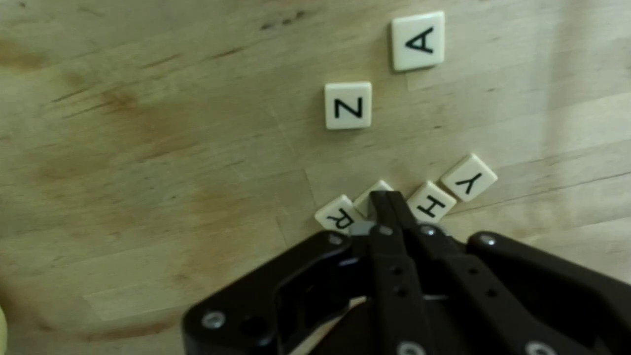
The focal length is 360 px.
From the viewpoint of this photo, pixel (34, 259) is 19 centimetres away.
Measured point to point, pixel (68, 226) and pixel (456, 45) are 20 centimetres apart.
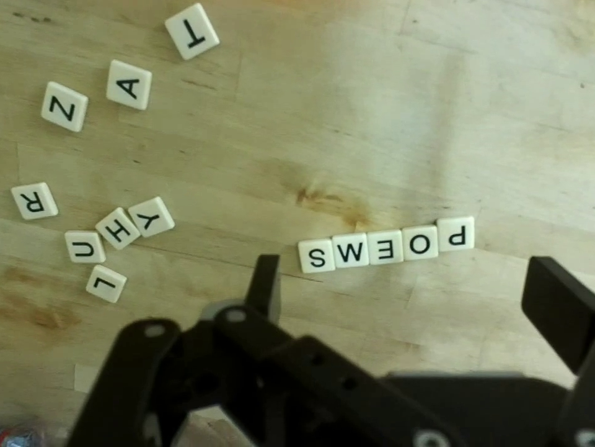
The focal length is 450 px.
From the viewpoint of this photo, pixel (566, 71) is 20 centimetres away.
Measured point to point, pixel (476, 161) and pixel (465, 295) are 8 centimetres apart.
